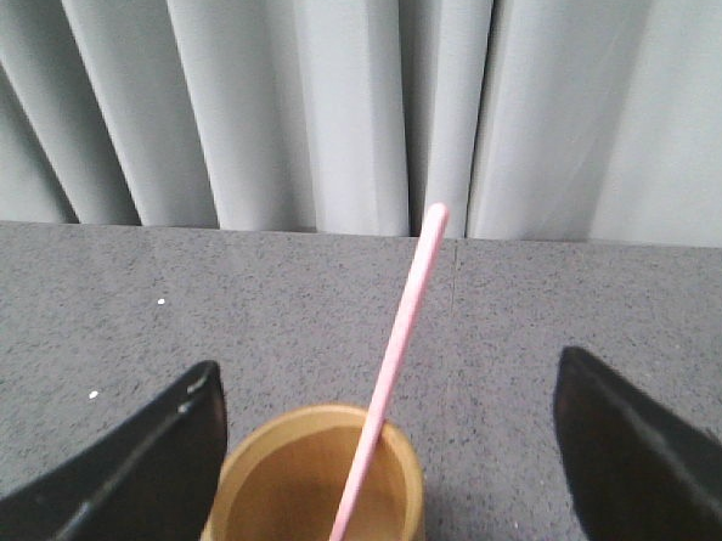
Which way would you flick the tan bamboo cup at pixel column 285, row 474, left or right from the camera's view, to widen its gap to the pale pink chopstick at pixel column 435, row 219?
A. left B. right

A

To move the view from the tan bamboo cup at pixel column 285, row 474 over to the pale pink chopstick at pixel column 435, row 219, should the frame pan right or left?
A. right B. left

A

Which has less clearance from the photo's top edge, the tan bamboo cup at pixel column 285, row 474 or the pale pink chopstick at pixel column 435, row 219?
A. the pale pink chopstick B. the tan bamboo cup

A

